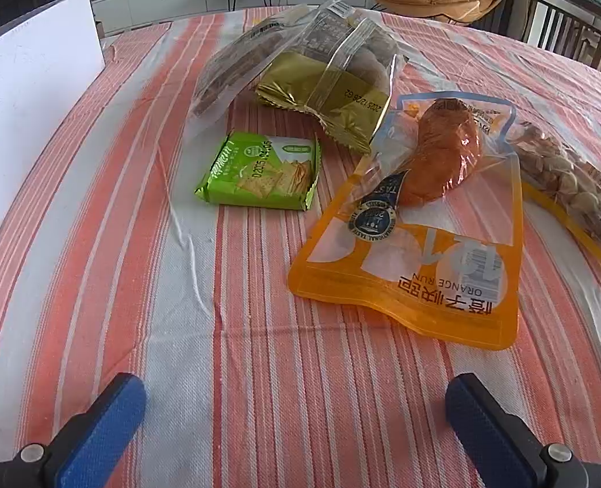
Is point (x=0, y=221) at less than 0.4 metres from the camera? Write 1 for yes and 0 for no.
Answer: 1
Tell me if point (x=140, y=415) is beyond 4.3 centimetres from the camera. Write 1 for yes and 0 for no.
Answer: 1
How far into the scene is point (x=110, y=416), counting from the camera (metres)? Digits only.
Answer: 0.08
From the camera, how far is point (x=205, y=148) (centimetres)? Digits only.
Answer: 20
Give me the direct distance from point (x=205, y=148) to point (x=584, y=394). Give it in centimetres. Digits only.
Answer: 23
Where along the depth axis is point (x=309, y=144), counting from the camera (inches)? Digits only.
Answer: 7
